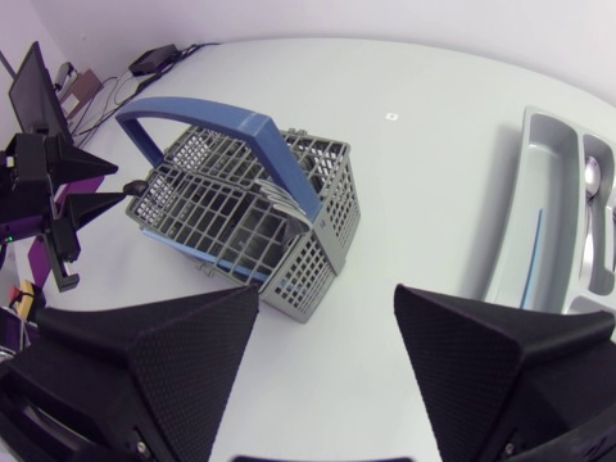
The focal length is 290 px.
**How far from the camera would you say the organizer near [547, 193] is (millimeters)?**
278mm

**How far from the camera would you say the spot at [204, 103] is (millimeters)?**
162mm

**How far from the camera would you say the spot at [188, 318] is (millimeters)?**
64mm

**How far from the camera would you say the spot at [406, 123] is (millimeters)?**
397mm

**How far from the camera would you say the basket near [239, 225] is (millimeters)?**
229mm

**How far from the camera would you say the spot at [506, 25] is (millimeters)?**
357mm

